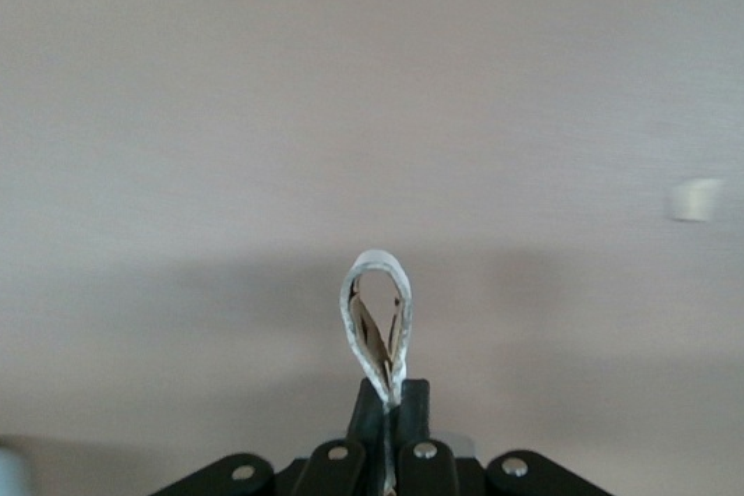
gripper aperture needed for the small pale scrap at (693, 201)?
1.8 cm
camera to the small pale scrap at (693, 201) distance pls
20.7 cm
